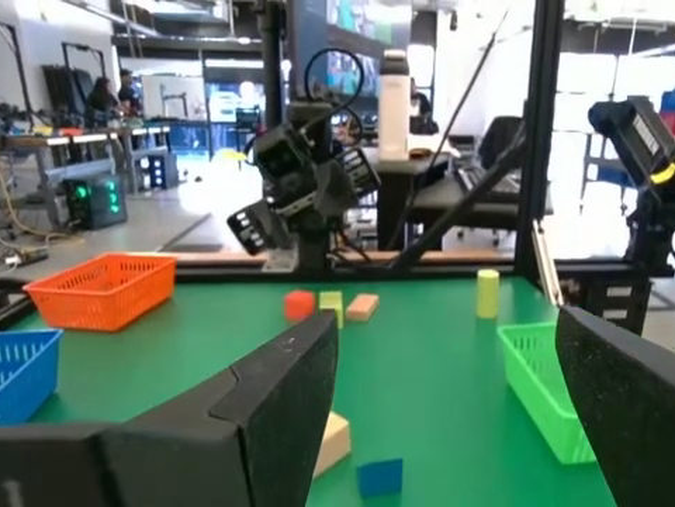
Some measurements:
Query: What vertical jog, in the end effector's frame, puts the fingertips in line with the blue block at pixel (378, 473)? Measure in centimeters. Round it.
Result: The blue block at pixel (378, 473) is 20 cm down.
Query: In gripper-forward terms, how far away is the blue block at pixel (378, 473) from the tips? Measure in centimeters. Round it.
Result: Close to 15 cm.
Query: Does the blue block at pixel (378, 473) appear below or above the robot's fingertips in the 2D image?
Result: In the 2D image, the blue block at pixel (378, 473) is below the robot's fingertips.
